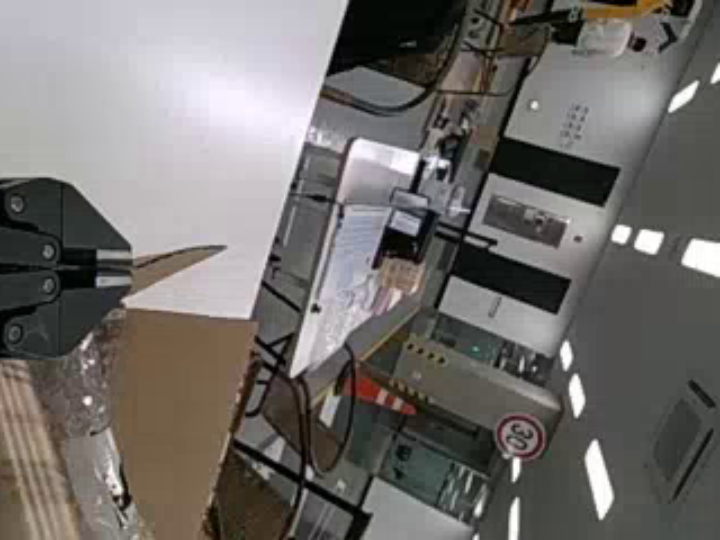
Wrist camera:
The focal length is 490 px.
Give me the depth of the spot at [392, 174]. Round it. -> ~54 in
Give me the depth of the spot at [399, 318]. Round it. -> ~306 in
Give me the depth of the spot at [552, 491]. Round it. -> ~250 in
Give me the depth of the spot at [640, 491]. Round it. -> ~160 in
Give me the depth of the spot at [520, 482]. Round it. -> ~322 in
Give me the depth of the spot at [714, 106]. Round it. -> ~249 in
